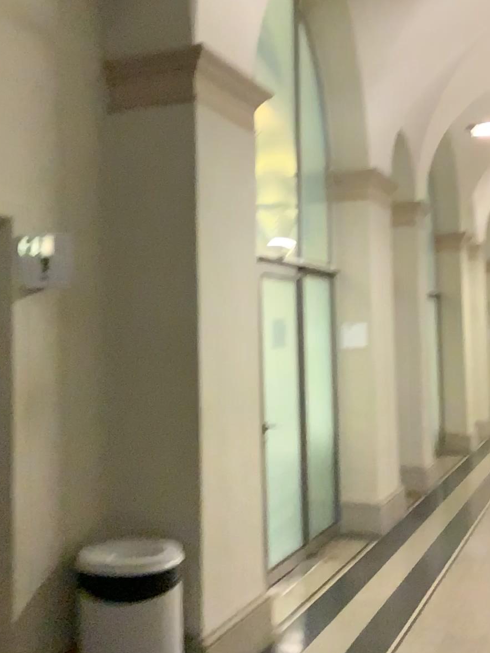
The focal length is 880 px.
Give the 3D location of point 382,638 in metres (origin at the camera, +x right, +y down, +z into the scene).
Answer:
(0.76, 1.72, 5.02)

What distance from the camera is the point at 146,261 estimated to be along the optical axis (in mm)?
4217

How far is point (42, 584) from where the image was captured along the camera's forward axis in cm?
378

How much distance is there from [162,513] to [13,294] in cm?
129

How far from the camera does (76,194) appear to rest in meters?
4.18

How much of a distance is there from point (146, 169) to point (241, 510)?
189cm

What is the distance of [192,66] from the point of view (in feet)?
14.0

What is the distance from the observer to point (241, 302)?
4696 millimetres

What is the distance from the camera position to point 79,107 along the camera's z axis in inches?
167

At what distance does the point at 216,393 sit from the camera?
4406mm

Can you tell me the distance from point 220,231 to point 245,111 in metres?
0.79

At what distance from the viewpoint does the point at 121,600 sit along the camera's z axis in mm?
3678

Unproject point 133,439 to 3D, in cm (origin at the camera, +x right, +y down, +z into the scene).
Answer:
(-53, 54, 422)

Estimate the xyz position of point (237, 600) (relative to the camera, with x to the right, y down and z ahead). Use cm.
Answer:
(-4, 147, 483)

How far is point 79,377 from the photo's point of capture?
4.17m
